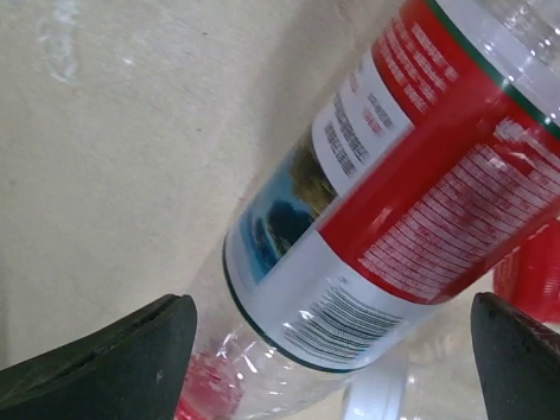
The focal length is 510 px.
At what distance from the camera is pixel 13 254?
0.23m

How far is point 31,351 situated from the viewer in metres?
0.27

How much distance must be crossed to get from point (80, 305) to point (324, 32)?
0.16 m

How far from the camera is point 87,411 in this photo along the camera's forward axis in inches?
3.69

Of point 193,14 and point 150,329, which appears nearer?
point 150,329

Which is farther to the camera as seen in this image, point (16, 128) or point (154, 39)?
point (16, 128)

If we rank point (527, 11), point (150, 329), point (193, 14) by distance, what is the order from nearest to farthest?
point (527, 11)
point (150, 329)
point (193, 14)

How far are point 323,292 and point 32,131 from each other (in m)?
0.13

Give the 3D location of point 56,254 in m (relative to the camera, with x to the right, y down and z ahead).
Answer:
(-0.092, 0.019, 0.229)

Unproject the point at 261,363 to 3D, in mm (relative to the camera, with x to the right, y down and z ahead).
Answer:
(-5, 45, 151)

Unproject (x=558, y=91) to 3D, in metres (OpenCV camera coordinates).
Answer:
(0.053, -0.023, 0.092)

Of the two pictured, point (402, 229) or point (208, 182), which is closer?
point (402, 229)

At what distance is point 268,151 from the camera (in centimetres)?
18.3

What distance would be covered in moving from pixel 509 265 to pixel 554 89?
66 mm

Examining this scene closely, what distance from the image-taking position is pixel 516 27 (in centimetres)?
9.3

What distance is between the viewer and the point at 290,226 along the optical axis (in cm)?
12.7

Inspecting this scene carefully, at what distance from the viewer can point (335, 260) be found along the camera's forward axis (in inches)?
4.76

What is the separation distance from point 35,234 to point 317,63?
0.14 m

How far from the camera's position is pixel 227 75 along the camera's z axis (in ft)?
0.57

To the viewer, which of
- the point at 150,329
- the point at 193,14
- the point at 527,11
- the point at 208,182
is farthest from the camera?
the point at 208,182

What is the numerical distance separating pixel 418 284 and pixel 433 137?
3.7 cm

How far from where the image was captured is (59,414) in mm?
86

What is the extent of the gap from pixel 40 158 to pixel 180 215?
5.5 centimetres
